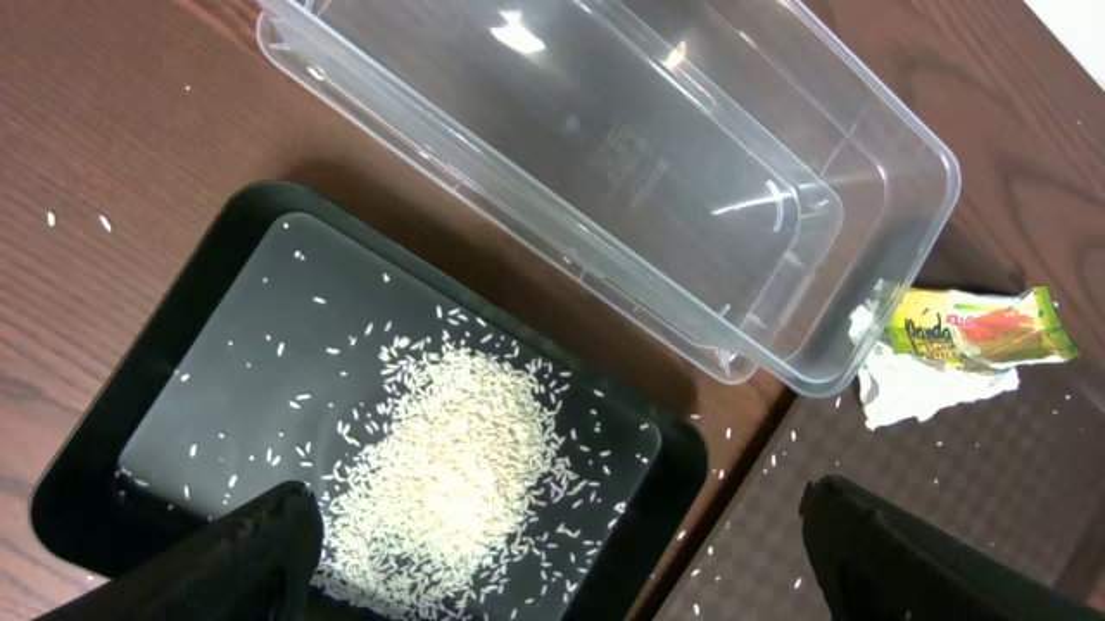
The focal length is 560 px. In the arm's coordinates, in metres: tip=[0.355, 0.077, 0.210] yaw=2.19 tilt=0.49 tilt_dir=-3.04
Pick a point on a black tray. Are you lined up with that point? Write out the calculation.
Black tray: at (201, 388)
Spot straight below the gripper: (451, 360)
Offset right in the image ~ -0.121 m
Offset up in the image ~ -0.012 m
Image right, in the arm's axes = (cos(yaw), sin(yaw)) = (cos(2.19), sin(2.19)) = (-0.580, 0.814)
Image up, in the arm's axes = (-sin(yaw), cos(yaw)) = (-0.814, -0.580)
Move = offset right * image right + offset up * image up = -0.121 * (-0.580, 0.814) + (-0.012) * (-0.814, -0.580) = (0.080, -0.092) m
Target = tip + move = (0.355, 0.077) + (0.080, -0.092) = (0.435, -0.015) m
Distance to move = sqrt(0.080**2 + (-0.092)**2) = 0.122 m
Lined up (within 0.02 m)? 0.122 >= 0.02, so no
